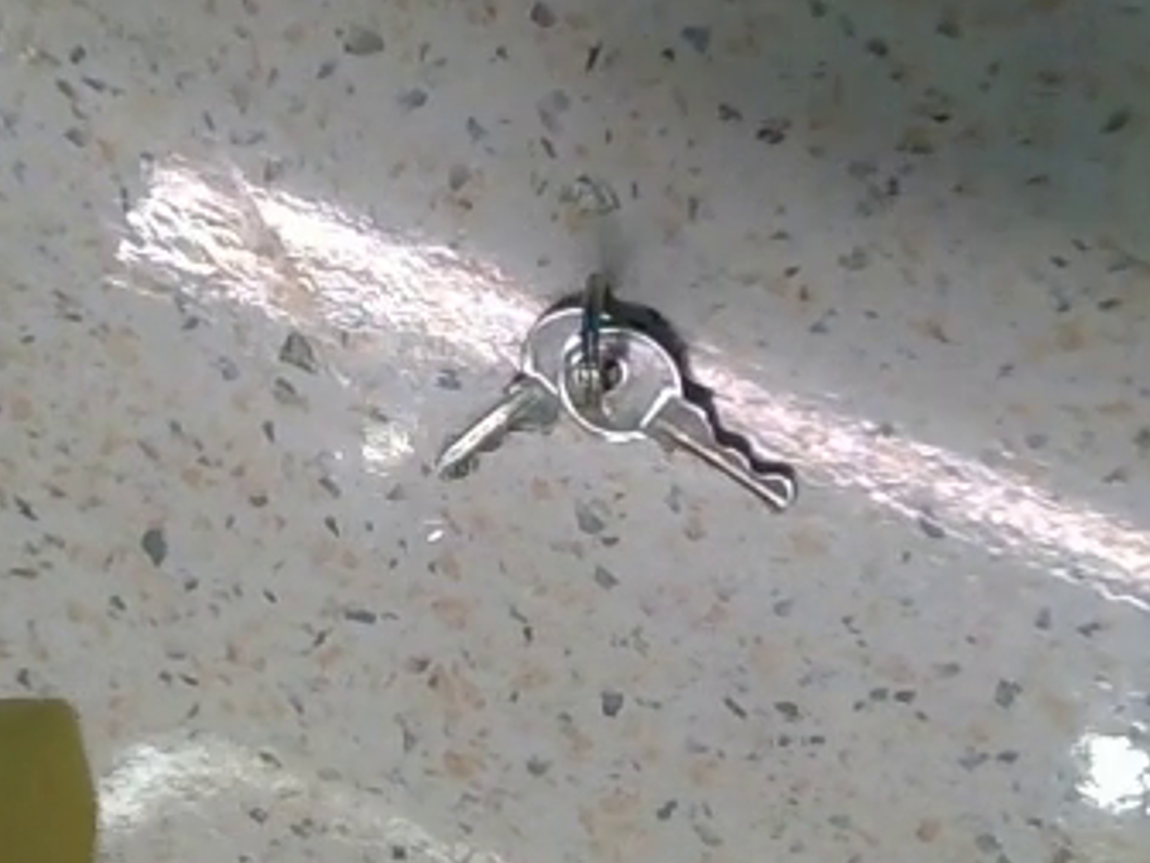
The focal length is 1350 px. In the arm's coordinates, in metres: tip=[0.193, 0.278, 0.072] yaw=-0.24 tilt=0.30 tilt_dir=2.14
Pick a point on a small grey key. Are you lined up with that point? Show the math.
Small grey key: at (648, 398)
Where the gripper would land: (745, 449)
Error right in the image ~ -0.010 m
Error up in the image ~ 0.005 m
Image right, in the arm's axes = (cos(yaw), sin(yaw)) = (cos(-0.24), sin(-0.24)) = (0.971, -0.238)
Image up, in the arm's axes = (-sin(yaw), cos(yaw)) = (0.238, 0.971)
Move = error right * image right + error up * image up = -0.010 * (0.971, -0.238) + 0.005 * (0.238, 0.971) = (-0.009, 0.007) m
Target = tip + move = (0.193, 0.278) + (-0.009, 0.007) = (0.184, 0.285) m
Length of the move = sqrt((-0.009)**2 + 0.007**2) = 0.011 m
Lined up (within 0.02 m)? 0.011 < 0.02, so yes
